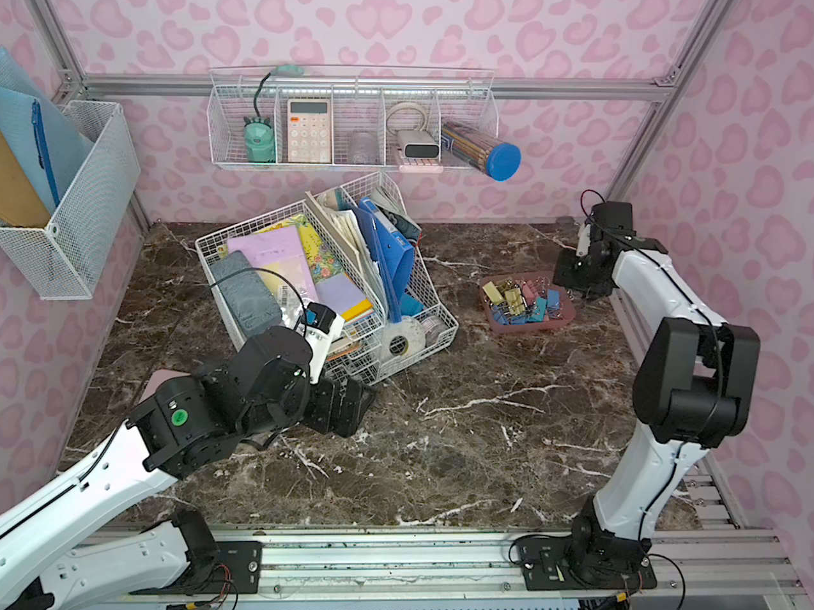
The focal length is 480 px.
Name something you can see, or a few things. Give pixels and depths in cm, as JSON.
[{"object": "tape roll on shelf", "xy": [399, 105], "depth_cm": 97.2}, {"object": "small pink grey device", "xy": [418, 151], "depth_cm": 90.8}, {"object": "blue file folder", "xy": [391, 253], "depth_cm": 89.5}, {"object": "floral colourful book", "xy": [321, 261], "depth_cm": 88.1}, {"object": "blue pen", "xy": [45, 159], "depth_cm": 68.9}, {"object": "large white tape roll", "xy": [414, 334], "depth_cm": 94.9}]
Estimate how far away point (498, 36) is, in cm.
91.9
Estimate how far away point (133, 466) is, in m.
0.423
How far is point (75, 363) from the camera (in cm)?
99.0
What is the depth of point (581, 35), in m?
0.911
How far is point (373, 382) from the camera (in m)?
0.948
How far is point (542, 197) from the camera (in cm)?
121.7
